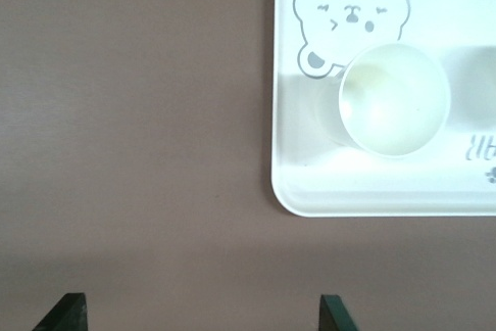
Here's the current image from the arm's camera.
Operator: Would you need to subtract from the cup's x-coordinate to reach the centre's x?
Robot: Yes.
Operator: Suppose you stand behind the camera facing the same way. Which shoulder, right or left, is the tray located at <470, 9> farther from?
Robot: Left.
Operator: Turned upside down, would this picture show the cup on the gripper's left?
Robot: Yes.
